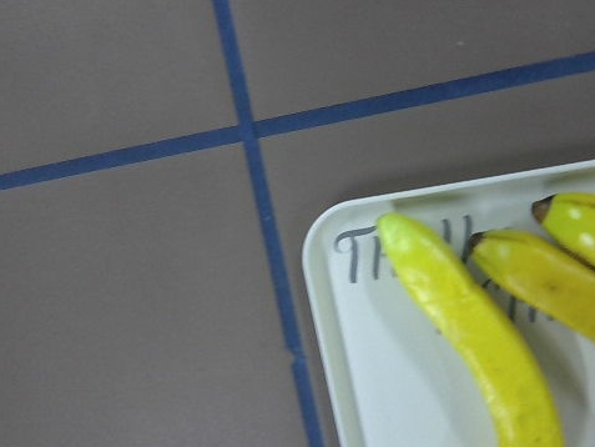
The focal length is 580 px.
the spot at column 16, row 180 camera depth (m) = 0.40
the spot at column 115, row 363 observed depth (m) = 0.40
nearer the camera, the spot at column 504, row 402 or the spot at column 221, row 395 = spot at column 504, row 402
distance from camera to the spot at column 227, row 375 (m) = 0.38
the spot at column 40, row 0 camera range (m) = 0.38
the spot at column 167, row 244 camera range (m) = 0.38
